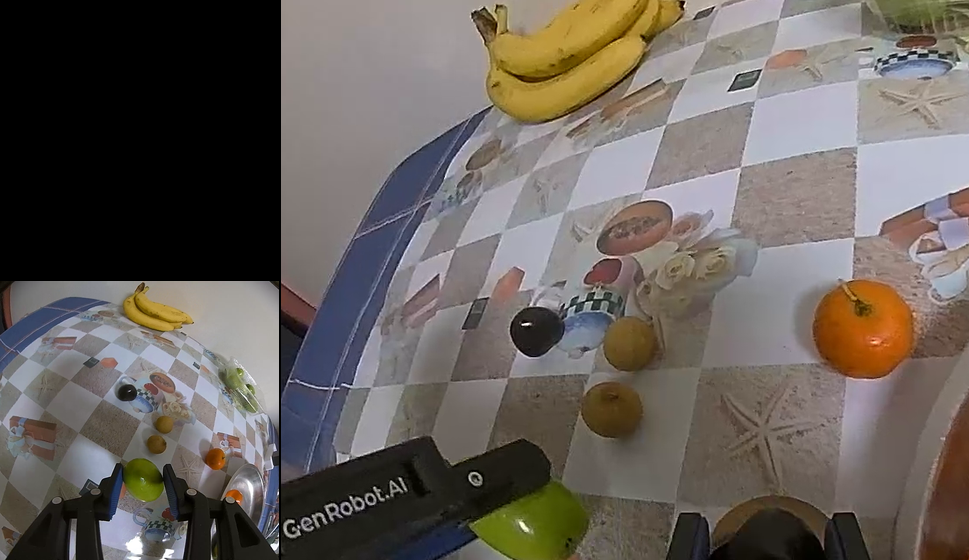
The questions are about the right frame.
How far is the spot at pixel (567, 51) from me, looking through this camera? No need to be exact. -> about 18 inches
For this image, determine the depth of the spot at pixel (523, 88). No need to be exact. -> about 20 inches
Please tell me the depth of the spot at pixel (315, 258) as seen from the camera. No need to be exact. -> about 46 inches
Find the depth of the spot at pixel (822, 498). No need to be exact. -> about 7 inches
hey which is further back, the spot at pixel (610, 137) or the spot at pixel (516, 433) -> the spot at pixel (610, 137)
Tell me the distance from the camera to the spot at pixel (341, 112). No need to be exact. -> about 29 inches
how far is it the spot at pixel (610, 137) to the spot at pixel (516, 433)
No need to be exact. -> about 9 inches
